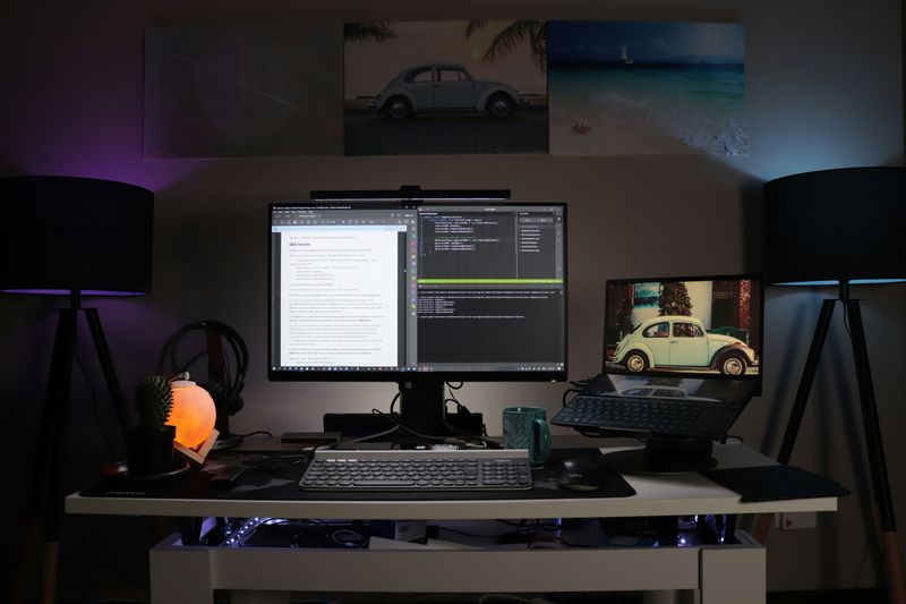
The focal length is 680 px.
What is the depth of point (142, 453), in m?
1.108
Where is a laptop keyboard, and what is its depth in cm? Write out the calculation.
Pixel: (629, 414)
Opposite edges: (558, 413), (698, 416)
Size in the image = √((698 - 558)² + (416 - 413)²) = 140 px
True size ≈ 25.3 cm
Depth = focal length · true size / size in the image = 680 · 25.3 / 140 = 122.9 cm
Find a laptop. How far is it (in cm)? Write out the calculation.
Pixel: (673, 359)
Opposite edges: (578, 430), (761, 291)
Size in the image = √((761 - 578)² + (430 - 291)²) = 230 px
True size ≈ 42.5 cm
Depth = focal length · true size / size in the image = 680 · 42.5 / 230 = 125.7 cm
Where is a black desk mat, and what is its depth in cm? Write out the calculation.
Pixel: (289, 471)
Opposite edges: (80, 494), (629, 485)
Size in the image = √((629 - 80)² + (494 - 485)²) = 549 px
True size ≈ 90.2 cm
Depth = focal length · true size / size in the image = 680 · 90.2 / 549 = 111.7 cm
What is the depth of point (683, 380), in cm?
126.7
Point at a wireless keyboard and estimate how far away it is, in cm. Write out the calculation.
Pixel: (419, 471)
Opposite edges: (304, 474), (530, 469)
Size in the image = √((530 - 304)² + (474 - 469)²) = 226 px
True size ≈ 37.2 cm
Depth = focal length · true size / size in the image = 680 · 37.2 / 226 = 111.9 cm
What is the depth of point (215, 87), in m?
1.727
